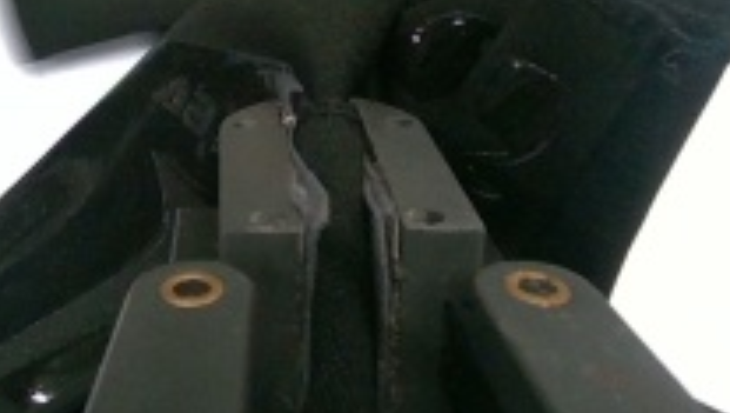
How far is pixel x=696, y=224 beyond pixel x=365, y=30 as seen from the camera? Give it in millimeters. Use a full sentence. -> The range offset of pixel x=696, y=224 beyond pixel x=365, y=30 is 78 mm.
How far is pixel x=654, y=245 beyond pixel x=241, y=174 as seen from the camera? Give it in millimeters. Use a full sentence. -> The range offset of pixel x=654, y=245 beyond pixel x=241, y=174 is 106 mm.
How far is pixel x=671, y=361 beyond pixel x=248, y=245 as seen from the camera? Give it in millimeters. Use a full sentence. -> The range offset of pixel x=671, y=361 beyond pixel x=248, y=245 is 104 mm.
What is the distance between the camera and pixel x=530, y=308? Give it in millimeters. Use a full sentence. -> In camera coordinates, pixel x=530, y=308 has a depth of 72 mm.
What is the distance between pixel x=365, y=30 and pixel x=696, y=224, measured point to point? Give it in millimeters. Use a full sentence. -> The direct distance between pixel x=365, y=30 and pixel x=696, y=224 works out to 113 mm.
